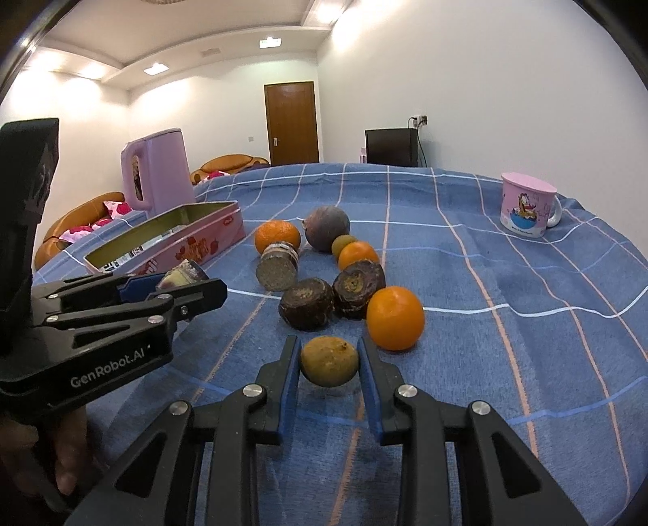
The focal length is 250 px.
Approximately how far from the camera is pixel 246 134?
3636mm

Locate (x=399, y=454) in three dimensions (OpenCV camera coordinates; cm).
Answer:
(3.2, 7.7, 8.5)

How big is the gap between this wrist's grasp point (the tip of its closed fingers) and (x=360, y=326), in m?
0.039

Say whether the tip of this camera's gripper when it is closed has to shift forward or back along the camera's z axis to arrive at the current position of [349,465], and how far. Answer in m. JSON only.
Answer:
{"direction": "back", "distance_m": 0.045}

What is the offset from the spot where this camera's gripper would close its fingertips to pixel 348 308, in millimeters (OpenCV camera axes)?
(13, -17, 32)

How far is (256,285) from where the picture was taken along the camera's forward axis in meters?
0.211

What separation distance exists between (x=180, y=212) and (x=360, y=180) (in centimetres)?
33.1

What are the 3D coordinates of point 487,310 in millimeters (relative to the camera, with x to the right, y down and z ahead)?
(118, 24, 154)

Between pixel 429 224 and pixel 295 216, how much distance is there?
0.655ft

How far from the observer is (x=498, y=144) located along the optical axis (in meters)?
0.878

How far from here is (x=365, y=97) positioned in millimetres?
2080

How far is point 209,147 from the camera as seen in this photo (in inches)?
139.05

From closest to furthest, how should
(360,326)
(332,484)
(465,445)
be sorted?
(465,445) < (332,484) < (360,326)

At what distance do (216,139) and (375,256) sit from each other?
14.837 ft

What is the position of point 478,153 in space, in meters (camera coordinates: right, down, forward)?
(0.825, -0.679, 1.036)

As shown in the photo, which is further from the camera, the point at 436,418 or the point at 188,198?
the point at 188,198

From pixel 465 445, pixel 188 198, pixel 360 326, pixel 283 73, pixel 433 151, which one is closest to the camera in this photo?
pixel 465 445

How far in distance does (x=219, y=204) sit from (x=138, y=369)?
30.0 cm

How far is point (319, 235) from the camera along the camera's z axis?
24.2cm

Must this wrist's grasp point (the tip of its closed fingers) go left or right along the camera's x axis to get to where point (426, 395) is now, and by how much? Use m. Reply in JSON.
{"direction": "right", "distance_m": 0.032}

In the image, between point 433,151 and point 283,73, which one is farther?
point 283,73

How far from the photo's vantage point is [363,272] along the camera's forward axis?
16.9cm

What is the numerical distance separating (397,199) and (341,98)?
126.62 inches

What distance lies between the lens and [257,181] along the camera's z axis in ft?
1.674

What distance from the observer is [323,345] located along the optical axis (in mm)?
106

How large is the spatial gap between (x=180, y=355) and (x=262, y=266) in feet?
0.306

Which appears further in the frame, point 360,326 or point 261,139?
point 261,139
